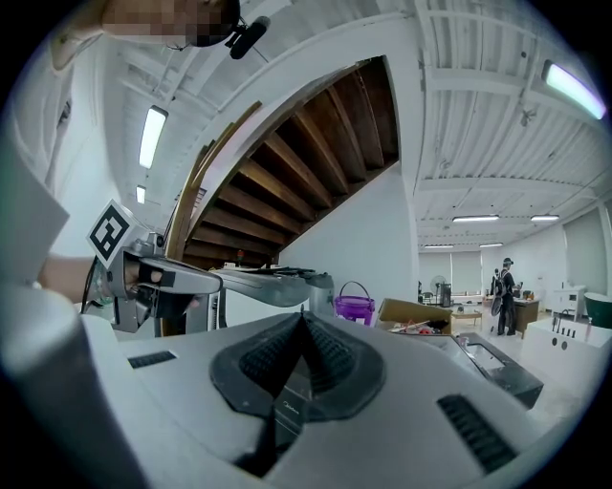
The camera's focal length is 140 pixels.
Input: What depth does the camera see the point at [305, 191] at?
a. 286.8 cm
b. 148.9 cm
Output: b. 148.9 cm
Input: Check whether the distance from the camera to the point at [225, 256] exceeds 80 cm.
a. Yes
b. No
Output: a. Yes
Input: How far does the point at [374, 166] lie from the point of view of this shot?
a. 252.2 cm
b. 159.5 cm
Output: b. 159.5 cm
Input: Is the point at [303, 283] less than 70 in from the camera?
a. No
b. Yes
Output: b. Yes
